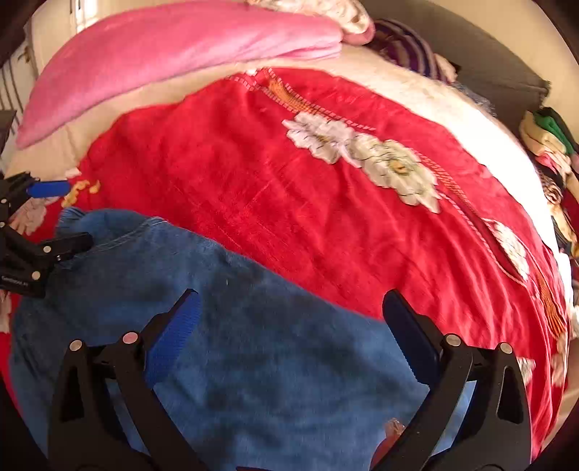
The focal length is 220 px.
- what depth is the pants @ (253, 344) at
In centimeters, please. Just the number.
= 12.1
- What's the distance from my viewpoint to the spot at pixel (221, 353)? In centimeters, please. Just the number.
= 11.7
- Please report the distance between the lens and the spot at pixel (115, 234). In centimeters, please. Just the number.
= 13.6
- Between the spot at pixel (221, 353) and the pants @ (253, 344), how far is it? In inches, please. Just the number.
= 0.8
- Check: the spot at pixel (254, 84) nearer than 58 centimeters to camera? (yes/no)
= yes
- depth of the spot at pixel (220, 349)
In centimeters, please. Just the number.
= 11.8
